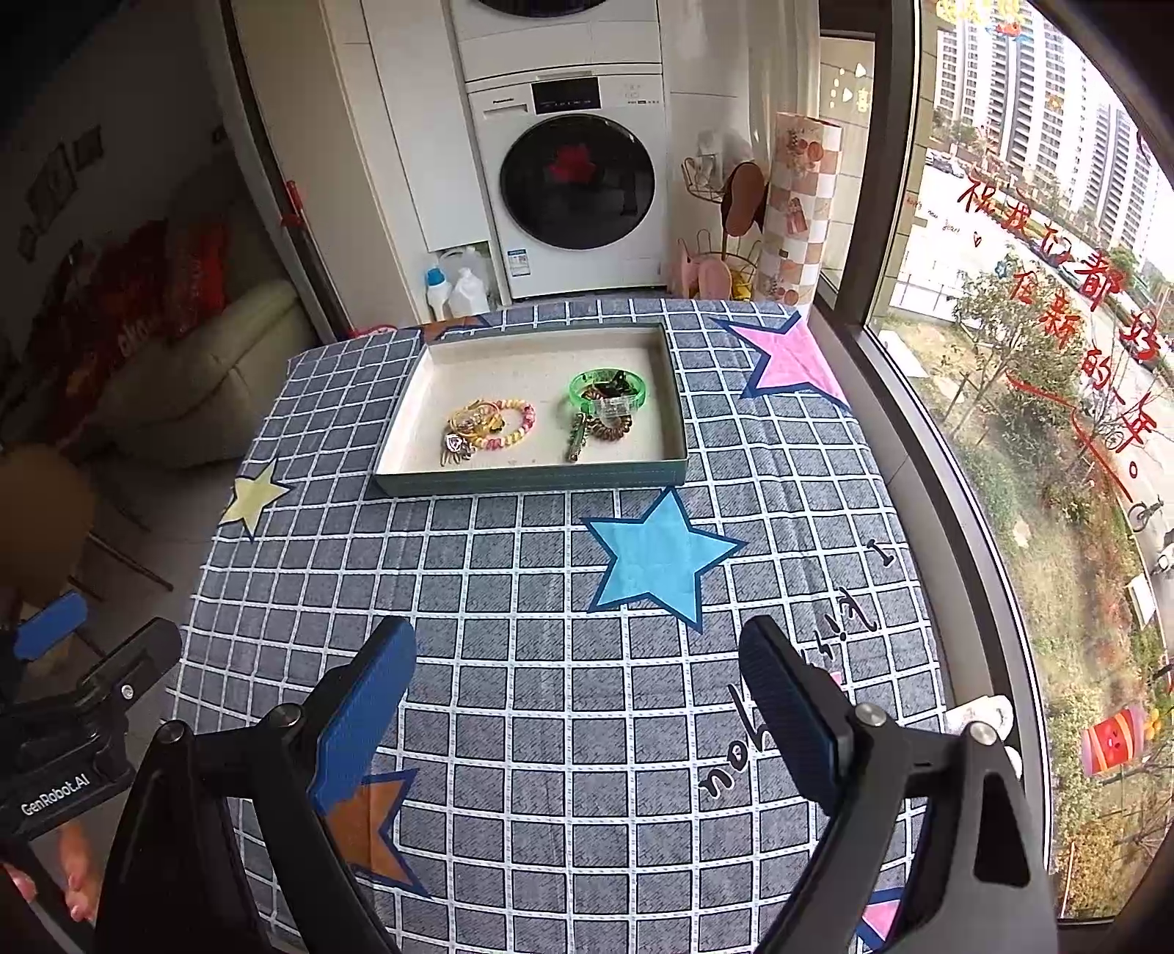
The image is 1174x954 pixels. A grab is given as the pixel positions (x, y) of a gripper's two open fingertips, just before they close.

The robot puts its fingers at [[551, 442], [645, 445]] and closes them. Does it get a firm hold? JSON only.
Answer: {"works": false, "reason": "slips"}

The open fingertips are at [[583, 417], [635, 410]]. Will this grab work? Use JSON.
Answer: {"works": false, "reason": "too_narrow"}

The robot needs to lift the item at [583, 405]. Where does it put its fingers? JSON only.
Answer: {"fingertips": [[563, 415], [654, 412]]}

